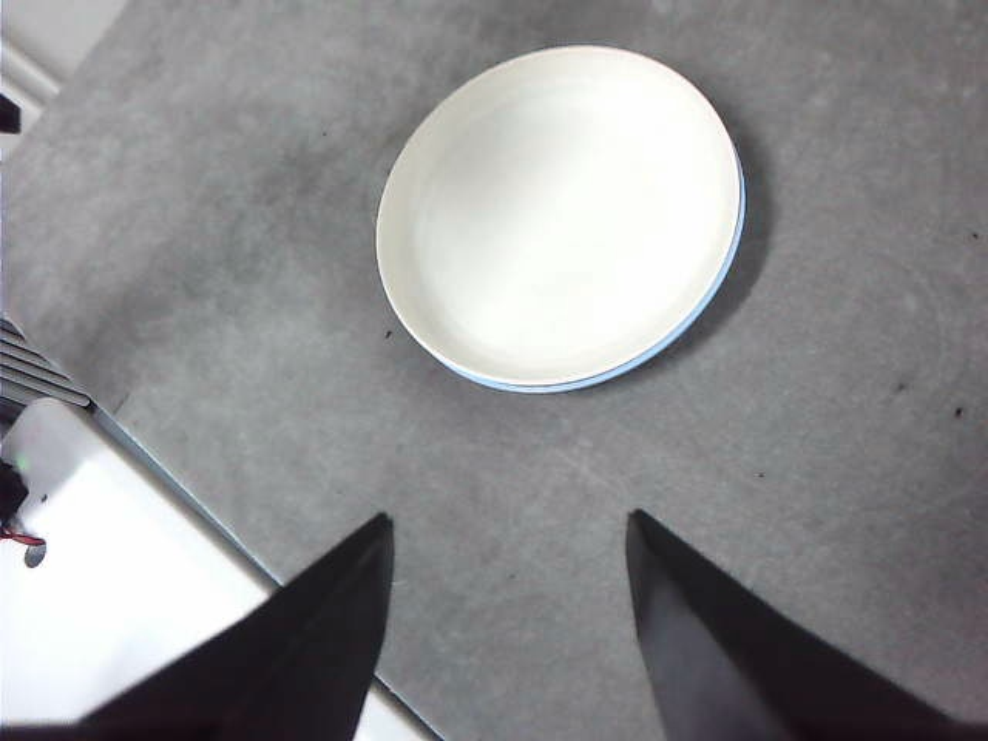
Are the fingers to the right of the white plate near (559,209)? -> no
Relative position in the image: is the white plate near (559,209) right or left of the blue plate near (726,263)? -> left
